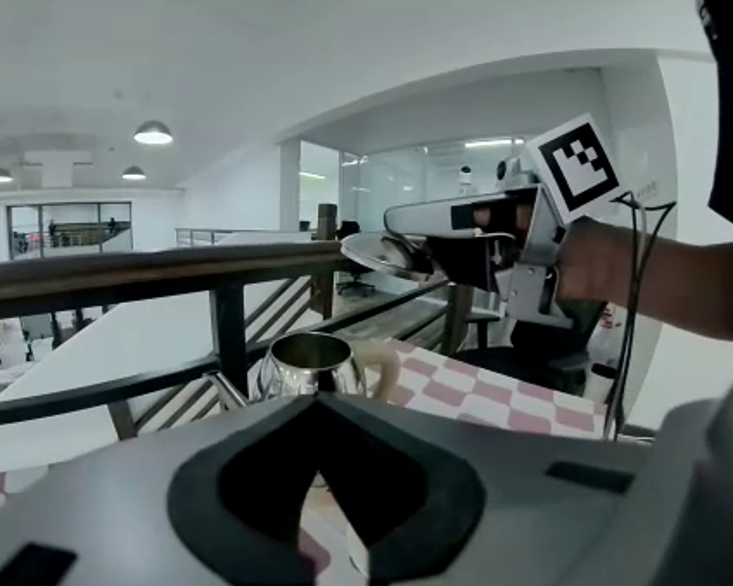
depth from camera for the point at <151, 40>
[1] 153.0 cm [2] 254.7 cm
[1]
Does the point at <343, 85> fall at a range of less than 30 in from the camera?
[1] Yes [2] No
[2]
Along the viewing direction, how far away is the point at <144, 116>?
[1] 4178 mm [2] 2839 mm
[2]
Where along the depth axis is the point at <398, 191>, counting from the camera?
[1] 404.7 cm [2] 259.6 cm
[1]
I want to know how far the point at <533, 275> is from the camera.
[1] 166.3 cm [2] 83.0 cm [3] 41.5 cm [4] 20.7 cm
[4]
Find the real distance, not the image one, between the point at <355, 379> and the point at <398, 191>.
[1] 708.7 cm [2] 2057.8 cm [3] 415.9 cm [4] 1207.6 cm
[3]
